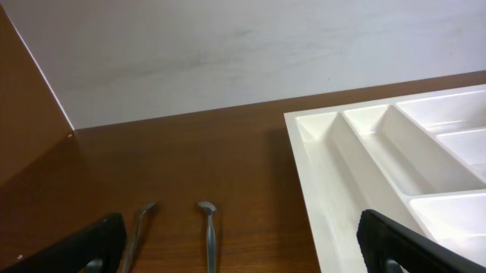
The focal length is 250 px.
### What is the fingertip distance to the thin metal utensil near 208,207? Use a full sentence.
The separation between the fingertips and the thin metal utensil near 208,207 measures 0.248m.

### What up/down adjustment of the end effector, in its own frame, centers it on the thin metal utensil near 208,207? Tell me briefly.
The gripper should go 0.159m down.

